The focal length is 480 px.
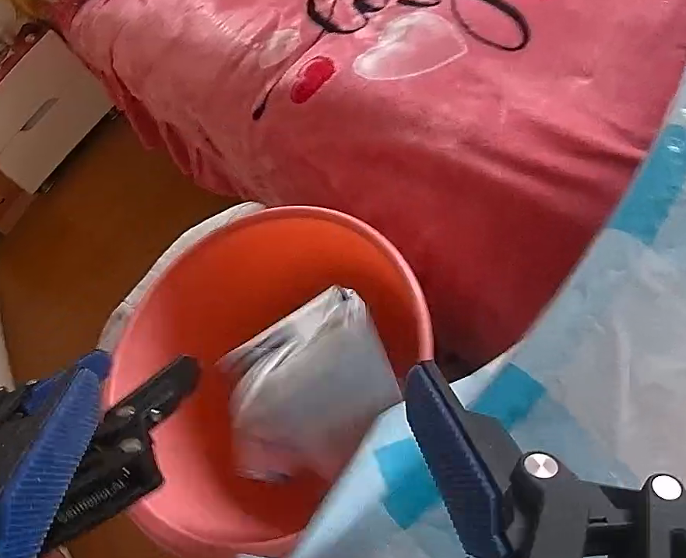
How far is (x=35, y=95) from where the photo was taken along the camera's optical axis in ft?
4.328

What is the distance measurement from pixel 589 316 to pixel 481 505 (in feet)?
0.254

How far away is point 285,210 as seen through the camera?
30.4cm

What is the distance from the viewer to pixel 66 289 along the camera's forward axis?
125.8 centimetres

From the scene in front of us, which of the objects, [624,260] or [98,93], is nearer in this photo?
[624,260]

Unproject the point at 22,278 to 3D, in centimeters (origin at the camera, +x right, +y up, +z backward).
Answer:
(-109.2, -1.4, -138.8)

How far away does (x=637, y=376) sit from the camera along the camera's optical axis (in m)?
0.118

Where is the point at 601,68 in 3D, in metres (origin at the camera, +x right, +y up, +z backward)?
(0.196, 0.145, -0.290)

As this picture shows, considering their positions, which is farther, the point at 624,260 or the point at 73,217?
the point at 73,217

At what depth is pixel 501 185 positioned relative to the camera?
28.2cm

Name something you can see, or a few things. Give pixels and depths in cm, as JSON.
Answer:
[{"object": "grey-white plastic bag", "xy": [316, 384], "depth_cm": 22.3}]

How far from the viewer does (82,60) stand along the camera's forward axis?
4.422ft

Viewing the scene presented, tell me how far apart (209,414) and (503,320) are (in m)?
0.222

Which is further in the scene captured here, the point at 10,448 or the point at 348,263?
the point at 348,263

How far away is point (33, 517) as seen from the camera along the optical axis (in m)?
0.066

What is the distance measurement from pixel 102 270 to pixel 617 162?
1.285 metres

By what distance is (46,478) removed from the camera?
0.074m

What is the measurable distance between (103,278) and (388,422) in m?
1.236
